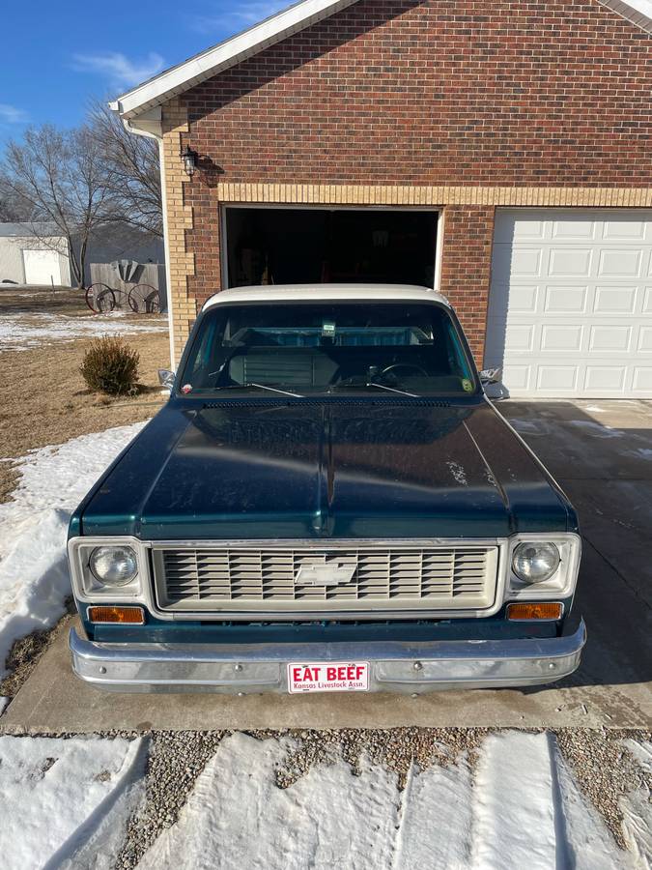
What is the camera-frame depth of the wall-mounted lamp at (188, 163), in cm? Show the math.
Opposite edges: (189, 146), (189, 178)
True span parallel to the image plane ≈ 36.8 cm
Span in pixels = 178 − 146 = 32 px
Focal length ≈ 650 px
Distance from the camera = focal length × true span ÷ span in pixels = 650 × 36.8 ÷ 32 = 747.5 cm
